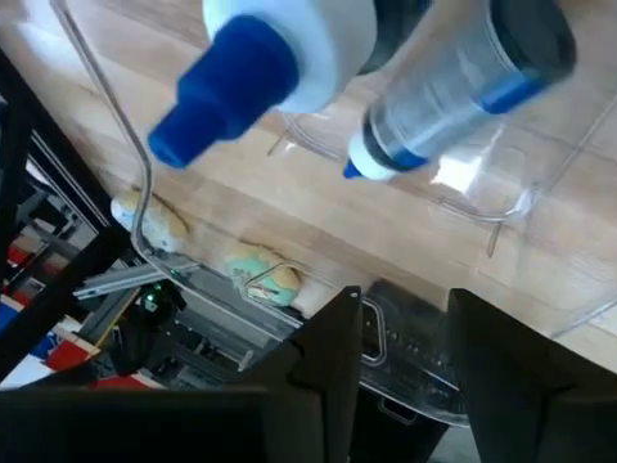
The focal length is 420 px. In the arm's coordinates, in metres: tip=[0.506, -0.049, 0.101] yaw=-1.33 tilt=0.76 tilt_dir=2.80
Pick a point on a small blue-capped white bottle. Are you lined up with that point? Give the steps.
Small blue-capped white bottle: at (508, 53)
Spot straight below the gripper: (523, 80)
Error right in the image ≈ -0.004 m
Error up in the image ≈ 0.032 m
Image right, in the arm's axes = (cos(yaw), sin(yaw)) = (cos(-1.33), sin(-1.33)) = (0.238, -0.971)
Image up, in the arm's axes = (-sin(yaw), cos(yaw)) = (0.971, 0.238)
Move = error right · image right + error up · image up = -0.004 · (0.238, -0.971) + 0.032 · (0.971, 0.238) = (0.030, 0.011) m
New position = tip + move = (0.506, -0.049) + (0.030, 0.011) = (0.536, -0.038) m
Length of the move = √(0.030² + 0.011²) = 0.032 m
Lined up (within 0.02 m)? 0.032 ≥ 0.02, so no
